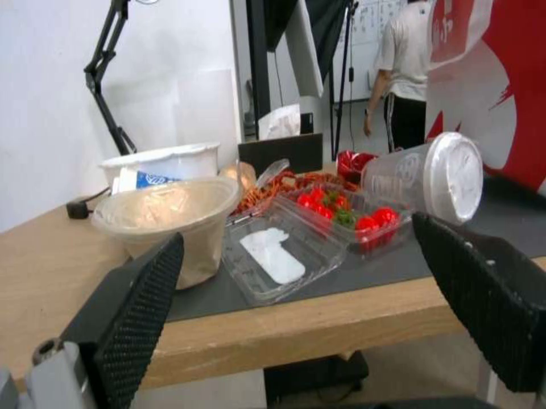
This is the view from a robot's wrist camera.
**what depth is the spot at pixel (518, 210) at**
34.8 centimetres or so.

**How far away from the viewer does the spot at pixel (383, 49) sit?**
Somewhere near 206.9 centimetres.

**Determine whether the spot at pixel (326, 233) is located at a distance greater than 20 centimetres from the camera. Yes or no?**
Yes

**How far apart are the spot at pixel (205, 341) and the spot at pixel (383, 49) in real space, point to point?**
That's roughly 226.8 centimetres.

